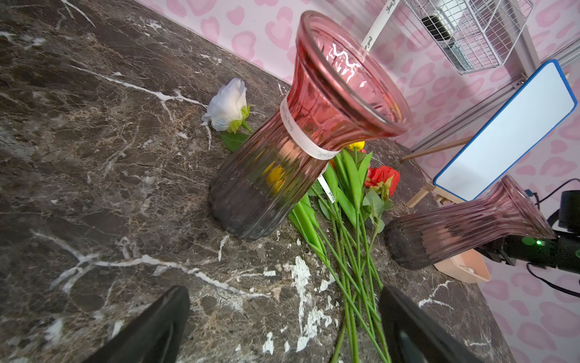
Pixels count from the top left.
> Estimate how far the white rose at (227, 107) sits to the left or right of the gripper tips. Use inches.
Probably 3.1 in to the left.
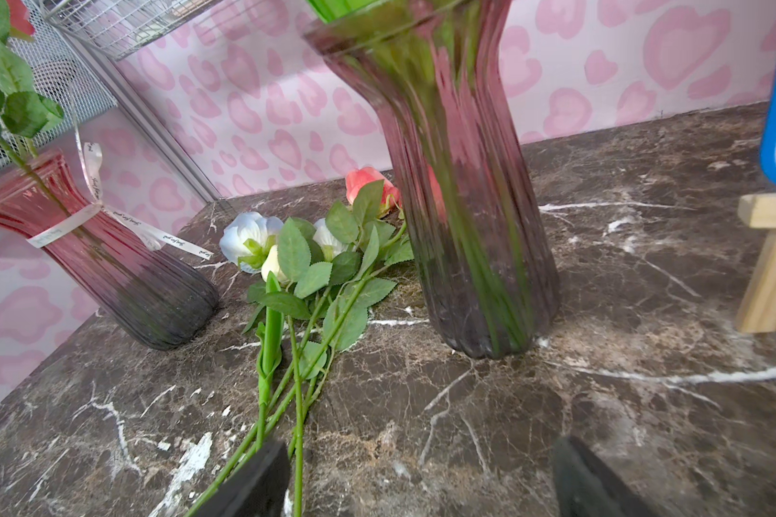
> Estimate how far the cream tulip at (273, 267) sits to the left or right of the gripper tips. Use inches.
Probably 6.5 in to the left.
